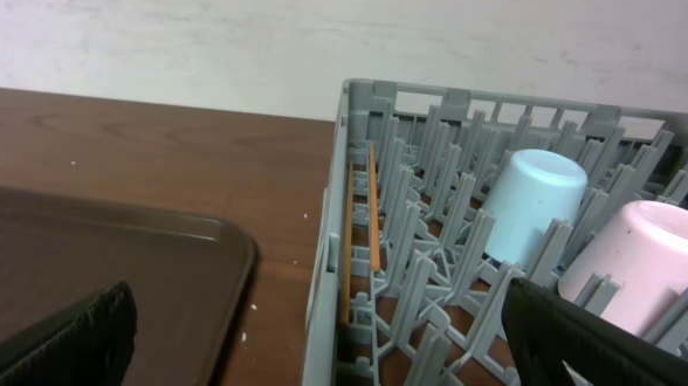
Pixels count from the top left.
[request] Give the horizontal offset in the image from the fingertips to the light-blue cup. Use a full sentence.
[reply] Taken left-right from the claw, the light-blue cup is located 6.8 in to the right.
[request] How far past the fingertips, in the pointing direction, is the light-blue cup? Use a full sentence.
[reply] Moving straight along its axis, the tool tip reaches the level of the light-blue cup after 7.3 in.
